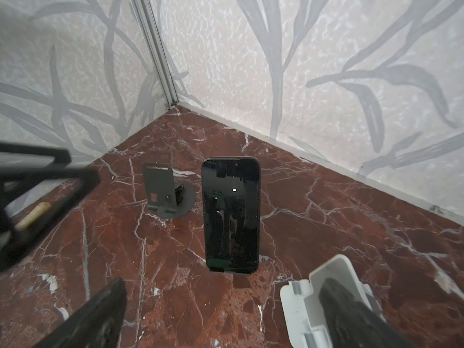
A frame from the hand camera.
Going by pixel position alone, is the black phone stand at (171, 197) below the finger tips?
no
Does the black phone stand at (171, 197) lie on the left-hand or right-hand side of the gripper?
left
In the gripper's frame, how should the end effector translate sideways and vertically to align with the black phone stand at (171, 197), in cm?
9.1 centimeters left, 9.7 centimeters down
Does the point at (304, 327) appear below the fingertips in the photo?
yes
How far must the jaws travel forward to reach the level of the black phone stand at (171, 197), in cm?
roughly 22.5 centimeters
